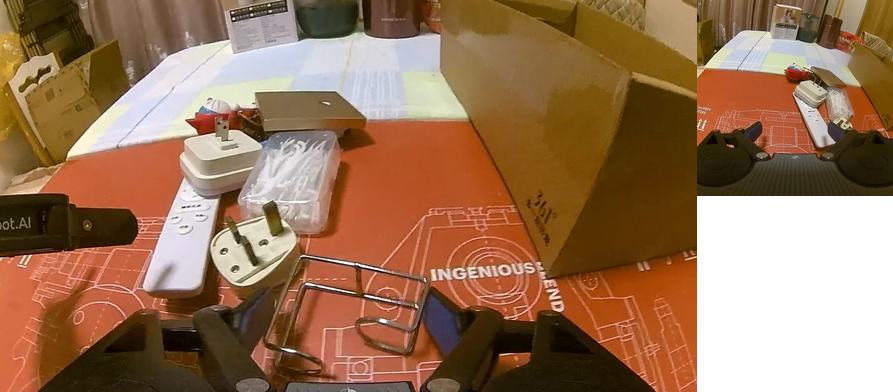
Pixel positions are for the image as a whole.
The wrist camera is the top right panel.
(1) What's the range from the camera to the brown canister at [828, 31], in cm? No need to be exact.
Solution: 52 centimeters
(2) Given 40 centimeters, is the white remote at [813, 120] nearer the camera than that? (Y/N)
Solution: Y
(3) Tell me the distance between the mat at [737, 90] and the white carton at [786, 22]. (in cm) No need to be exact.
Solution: 43 centimeters
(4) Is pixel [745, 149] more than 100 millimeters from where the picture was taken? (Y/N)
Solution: N
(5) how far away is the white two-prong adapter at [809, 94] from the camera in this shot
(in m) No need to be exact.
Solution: 0.23 meters
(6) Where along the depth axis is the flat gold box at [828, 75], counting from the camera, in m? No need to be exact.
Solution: 0.31 meters
